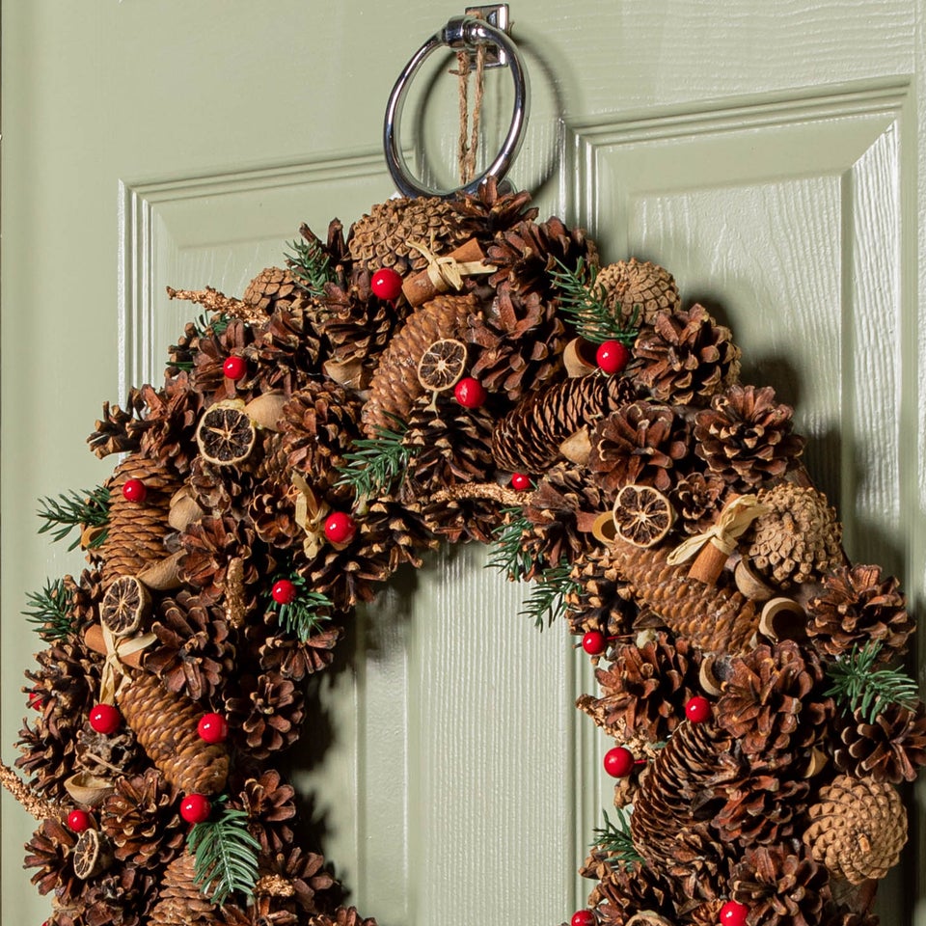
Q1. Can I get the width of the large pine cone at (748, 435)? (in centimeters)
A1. 5.5

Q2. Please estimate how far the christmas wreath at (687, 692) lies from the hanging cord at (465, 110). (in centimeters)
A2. 35.3

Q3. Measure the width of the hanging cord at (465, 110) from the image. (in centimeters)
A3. 1.1

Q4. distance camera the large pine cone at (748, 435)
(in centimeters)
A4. 105.5

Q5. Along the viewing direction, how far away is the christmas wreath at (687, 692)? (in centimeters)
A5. 107.5

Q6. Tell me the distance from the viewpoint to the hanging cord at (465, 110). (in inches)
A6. 46.3

